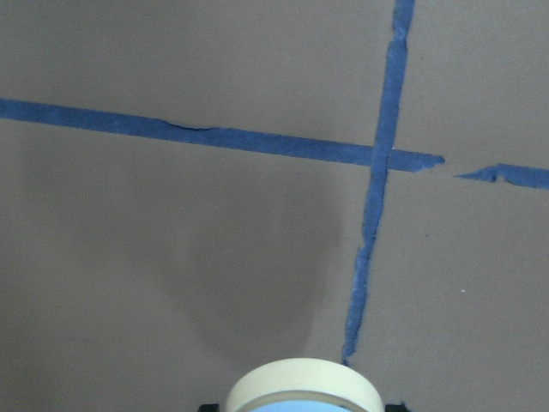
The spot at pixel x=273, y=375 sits 13cm from the camera.
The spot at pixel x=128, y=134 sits 20cm from the camera.
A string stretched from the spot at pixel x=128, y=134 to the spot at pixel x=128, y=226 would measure 5cm.
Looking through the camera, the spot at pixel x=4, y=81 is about 20cm away.
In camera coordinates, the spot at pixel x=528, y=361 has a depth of 21cm.
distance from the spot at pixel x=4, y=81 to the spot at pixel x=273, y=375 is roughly 19cm
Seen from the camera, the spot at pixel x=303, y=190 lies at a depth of 21cm.
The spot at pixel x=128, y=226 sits 21cm from the camera.
